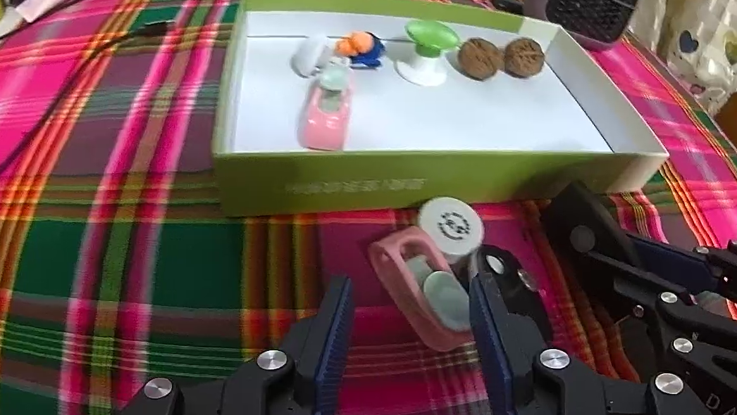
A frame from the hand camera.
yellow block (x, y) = not in frame
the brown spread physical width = no brown spread visible
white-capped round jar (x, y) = (450,224)
